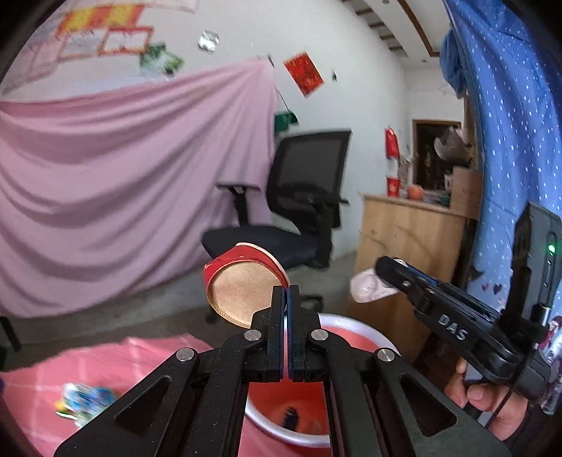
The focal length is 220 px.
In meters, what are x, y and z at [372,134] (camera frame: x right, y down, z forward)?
(1.026, -1.160, 2.075)

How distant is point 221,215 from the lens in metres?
1.071

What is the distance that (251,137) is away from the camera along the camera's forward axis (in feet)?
3.565

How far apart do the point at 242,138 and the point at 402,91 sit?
131.57 inches

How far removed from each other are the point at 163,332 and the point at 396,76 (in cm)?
424.4

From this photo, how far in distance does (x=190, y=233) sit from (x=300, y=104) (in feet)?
3.776

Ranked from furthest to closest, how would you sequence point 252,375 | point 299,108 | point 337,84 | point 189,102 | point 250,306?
point 337,84, point 299,108, point 189,102, point 250,306, point 252,375

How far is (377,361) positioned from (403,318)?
2.635 feet

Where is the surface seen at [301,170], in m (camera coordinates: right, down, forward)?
(0.094, -0.310, 0.965)

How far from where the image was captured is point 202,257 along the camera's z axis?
1043 millimetres

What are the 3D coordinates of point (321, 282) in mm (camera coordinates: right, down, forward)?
(296, 332, 1547)

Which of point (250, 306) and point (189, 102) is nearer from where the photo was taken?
point (250, 306)

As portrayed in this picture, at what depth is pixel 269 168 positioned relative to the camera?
3.815ft

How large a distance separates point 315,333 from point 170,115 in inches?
42.13

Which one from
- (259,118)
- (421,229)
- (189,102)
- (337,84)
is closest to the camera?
(421,229)

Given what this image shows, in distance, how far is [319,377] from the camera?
0.066 metres

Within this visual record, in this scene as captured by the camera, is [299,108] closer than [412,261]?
No

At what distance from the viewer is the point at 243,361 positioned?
0.223 ft

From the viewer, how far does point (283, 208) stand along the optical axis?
1.086 metres

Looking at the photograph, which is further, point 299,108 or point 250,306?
point 299,108

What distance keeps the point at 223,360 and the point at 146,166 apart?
973 mm

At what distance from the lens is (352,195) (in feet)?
6.545

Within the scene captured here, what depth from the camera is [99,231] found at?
67.9 cm
